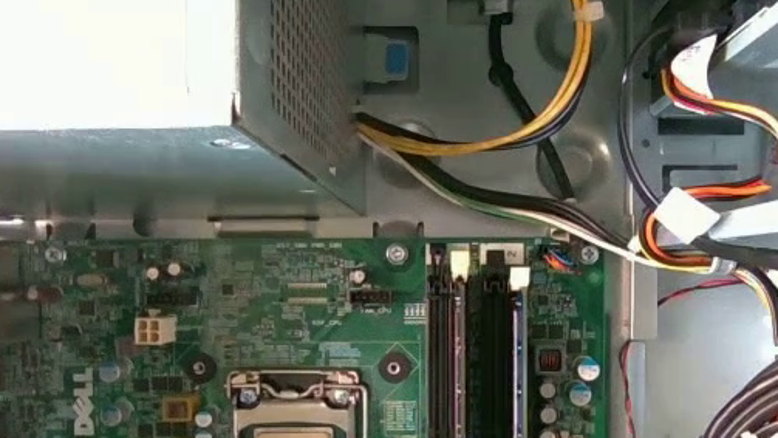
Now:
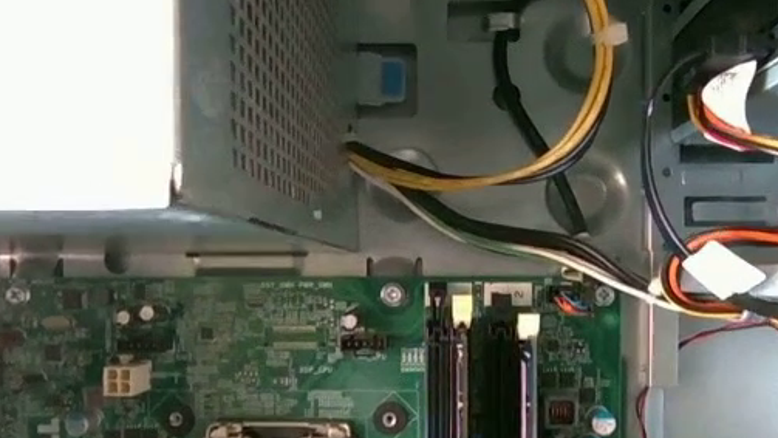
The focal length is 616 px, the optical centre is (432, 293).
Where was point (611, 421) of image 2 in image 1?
[595, 368]
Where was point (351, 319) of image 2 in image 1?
[360, 274]
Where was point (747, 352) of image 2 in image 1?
[721, 309]
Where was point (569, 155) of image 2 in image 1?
[554, 121]
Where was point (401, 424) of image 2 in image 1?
[404, 373]
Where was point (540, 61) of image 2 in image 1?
[532, 43]
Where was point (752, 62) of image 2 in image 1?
[713, 36]
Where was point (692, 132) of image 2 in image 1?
[667, 105]
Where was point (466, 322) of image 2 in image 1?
[463, 276]
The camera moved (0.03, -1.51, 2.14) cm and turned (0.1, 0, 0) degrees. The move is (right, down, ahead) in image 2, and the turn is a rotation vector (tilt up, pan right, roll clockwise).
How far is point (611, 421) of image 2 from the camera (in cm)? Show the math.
In image 1: (595, 368)
Lens distortion: small
Without the rotation = (595, 368) rotated by (-0.1, 0, 0) degrees = (595, 369)
Parallax in y = 369 − 421 = -52 px
Pixels from centre = 369 − 293 = 76 px
Depth = (focal length × move down − pixels from centre × move ahead) ÷ parallax = (616 × (-1.51) − 76 × 2.14) ÷ (-52) = (-930.16 − 162.64) ÷ (-52) = -1092.8 ÷ (-52) = 21.0 cm
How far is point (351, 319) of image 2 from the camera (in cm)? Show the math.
In image 1: (360, 274)
Lens distortion: small
Without the rotation = (360, 274) rotated by (-0.1, 0, 0) degrees = (360, 275)
Parallax in y = 275 − 319 = -44 px
Pixels from centre = 275 − 293 = -18 px
Depth = (focal length × move down − pixels from centre × move ahead) ÷ parallax = (616 × (-1.51) − (-18) × 2.14) ÷ (-44) = (-930.16 − (-38.52)) ÷ (-44) = -891.64 ÷ (-44) = 20.3 cm
